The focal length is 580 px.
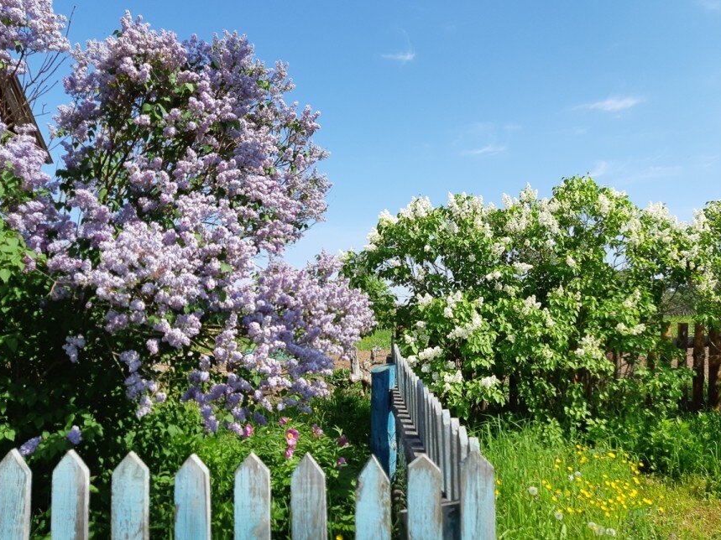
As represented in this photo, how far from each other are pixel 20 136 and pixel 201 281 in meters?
1.62

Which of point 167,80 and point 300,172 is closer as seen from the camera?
point 167,80

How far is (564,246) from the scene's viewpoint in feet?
22.3

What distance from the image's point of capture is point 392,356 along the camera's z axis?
6267mm

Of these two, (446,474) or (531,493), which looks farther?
(531,493)

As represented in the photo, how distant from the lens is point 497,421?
621 cm

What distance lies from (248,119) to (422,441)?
2.62 meters

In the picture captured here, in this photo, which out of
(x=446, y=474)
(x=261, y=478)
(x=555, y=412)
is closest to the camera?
(x=261, y=478)

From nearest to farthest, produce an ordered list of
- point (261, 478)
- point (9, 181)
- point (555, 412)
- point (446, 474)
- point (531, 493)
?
point (261, 478), point (446, 474), point (9, 181), point (531, 493), point (555, 412)

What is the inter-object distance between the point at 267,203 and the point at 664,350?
5.62 meters

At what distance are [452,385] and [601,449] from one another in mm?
1599

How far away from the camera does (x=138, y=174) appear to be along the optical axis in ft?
10.9

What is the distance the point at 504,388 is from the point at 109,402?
176 inches

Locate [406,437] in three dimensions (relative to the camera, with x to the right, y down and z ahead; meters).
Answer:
(0.29, 1.04, 3.60)

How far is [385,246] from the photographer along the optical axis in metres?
7.26

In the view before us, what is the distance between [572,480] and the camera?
4.63m

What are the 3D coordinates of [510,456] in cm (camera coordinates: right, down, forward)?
(129, 161, 497)

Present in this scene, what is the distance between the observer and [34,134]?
23.5ft

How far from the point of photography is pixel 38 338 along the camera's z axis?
11.6 ft

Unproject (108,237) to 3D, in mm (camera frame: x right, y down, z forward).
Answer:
(-1283, -165, 2937)

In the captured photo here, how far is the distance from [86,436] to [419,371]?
3.72 meters

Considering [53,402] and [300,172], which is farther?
[300,172]

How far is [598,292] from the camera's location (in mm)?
6658
